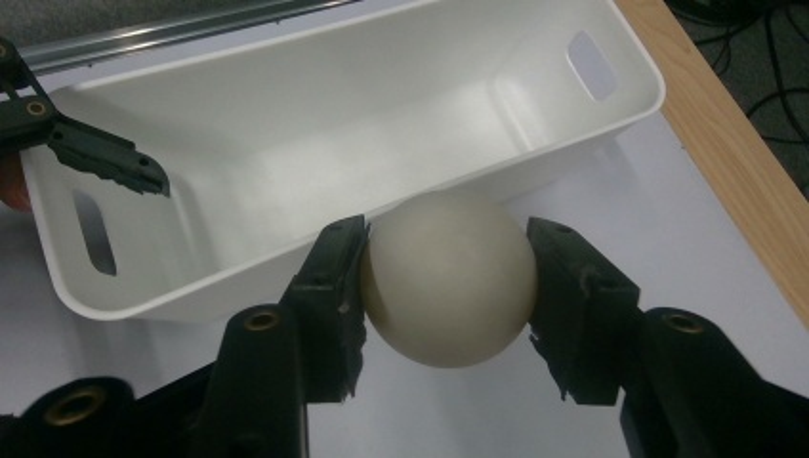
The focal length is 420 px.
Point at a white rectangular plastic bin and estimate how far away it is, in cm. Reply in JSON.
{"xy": [315, 124], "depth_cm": 26.2}
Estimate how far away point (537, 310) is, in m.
0.091
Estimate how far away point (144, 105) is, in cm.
18.7
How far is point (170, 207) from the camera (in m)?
0.244
